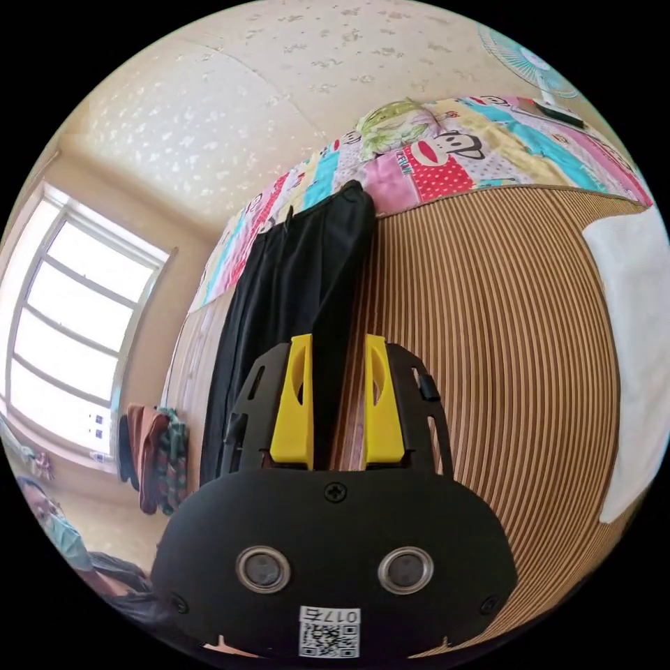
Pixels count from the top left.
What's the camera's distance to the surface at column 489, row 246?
17.5 centimetres

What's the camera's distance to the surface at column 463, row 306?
17.9 centimetres

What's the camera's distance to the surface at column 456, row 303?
18.4 centimetres

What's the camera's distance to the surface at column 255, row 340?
34.3 centimetres

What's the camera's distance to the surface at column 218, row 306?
60.3 centimetres

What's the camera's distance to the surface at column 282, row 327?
31.9 centimetres

